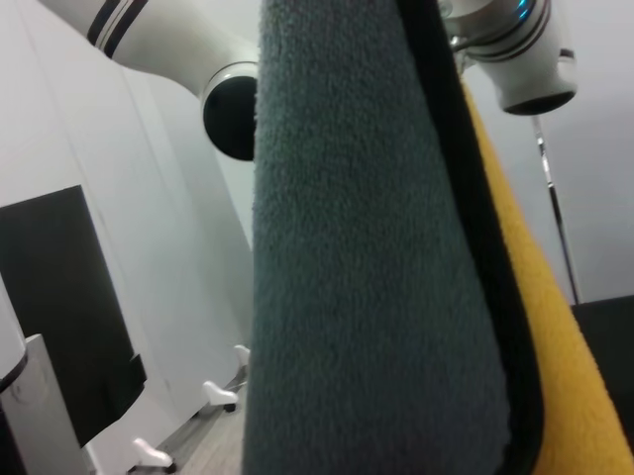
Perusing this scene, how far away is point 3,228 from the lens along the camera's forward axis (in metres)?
0.752

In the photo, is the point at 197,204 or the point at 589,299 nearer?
the point at 589,299

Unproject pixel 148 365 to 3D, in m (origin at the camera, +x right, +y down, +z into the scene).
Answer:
(-0.657, 0.473, 2.260)

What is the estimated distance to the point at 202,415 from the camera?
252.0cm

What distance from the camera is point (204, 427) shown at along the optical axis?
2410mm

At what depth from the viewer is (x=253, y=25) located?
0.719 meters

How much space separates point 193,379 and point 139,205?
75.6 centimetres

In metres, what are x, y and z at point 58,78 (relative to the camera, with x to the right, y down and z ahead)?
(-0.895, -0.546, 2.051)

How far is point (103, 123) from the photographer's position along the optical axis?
7.251 ft

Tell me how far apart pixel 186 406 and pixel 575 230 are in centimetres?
206.5

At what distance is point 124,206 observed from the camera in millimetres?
2238

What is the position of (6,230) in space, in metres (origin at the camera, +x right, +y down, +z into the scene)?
(-0.395, -0.012, 0.756)

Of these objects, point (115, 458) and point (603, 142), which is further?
point (115, 458)

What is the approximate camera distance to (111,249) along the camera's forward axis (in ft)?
7.041

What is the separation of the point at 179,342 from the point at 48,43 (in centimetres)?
120.8

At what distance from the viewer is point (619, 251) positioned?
0.673m

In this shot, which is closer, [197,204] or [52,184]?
[52,184]

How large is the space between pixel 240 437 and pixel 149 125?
1.285 metres

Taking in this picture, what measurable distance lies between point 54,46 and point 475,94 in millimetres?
1834

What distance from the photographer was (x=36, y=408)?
0.655m

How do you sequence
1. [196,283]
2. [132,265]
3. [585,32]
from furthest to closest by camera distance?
[196,283]
[132,265]
[585,32]

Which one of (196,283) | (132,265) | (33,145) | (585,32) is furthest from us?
(196,283)

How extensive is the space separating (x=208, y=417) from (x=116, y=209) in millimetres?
937
